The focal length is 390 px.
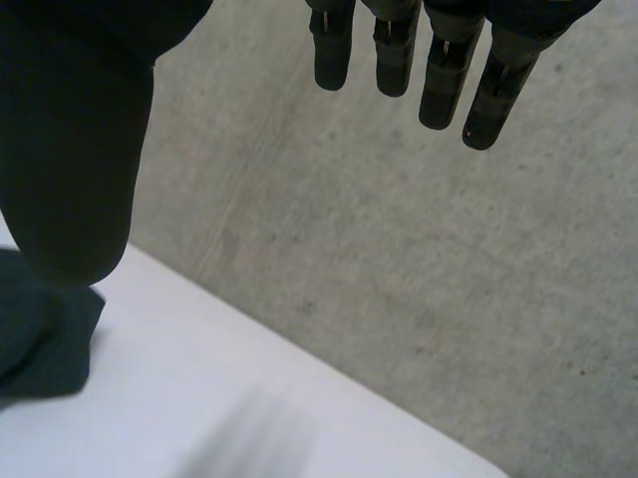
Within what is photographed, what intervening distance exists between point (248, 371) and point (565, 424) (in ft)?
1.699

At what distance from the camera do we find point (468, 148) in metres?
0.622

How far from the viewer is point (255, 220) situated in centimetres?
70.4

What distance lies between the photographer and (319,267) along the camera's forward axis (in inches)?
27.09

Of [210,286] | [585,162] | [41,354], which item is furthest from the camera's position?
[210,286]

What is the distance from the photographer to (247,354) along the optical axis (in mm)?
594

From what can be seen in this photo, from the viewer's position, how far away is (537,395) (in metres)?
0.634

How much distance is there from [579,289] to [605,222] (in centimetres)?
10.9

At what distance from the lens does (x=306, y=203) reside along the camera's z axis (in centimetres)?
68.2

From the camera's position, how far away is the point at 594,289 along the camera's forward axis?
0.603 metres

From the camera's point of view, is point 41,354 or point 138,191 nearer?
point 41,354

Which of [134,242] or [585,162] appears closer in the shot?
[585,162]

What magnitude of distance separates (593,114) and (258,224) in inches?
21.81

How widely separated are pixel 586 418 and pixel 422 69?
0.618 m

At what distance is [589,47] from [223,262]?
67.3 centimetres

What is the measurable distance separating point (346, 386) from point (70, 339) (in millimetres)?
426

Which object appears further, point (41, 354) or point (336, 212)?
point (336, 212)

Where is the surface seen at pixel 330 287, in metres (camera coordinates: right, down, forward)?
(0.026, 0.090, 0.688)

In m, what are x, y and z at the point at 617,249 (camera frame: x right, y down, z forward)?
(0.459, 0.021, 0.591)

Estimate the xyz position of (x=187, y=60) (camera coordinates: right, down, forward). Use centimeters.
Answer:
(-22.9, -31.6, 70.1)

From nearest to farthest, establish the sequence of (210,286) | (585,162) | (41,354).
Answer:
1. (41,354)
2. (585,162)
3. (210,286)

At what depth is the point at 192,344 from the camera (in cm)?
54.9

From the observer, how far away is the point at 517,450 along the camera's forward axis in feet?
2.126
